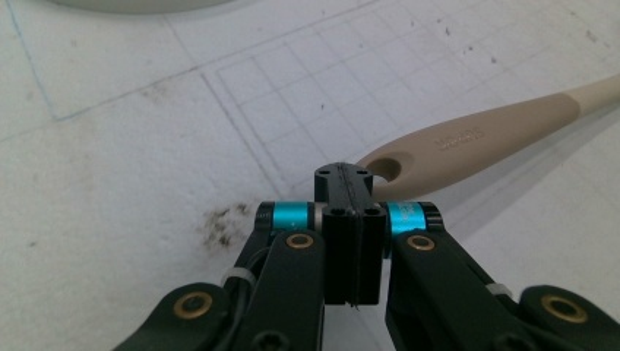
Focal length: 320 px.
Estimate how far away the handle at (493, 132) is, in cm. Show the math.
Physical size ≈ 2.1 cm
Opposite edges: (486, 111), (503, 158)
Apparent size = √((503 - 486)² + (158 - 111)²) = 50 px
Distance = focal length · physical size / apparent size = 320 · 2.1 / 50 = 13.4 cm
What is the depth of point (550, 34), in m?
0.192
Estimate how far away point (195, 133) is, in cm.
14.0
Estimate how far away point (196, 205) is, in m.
0.125
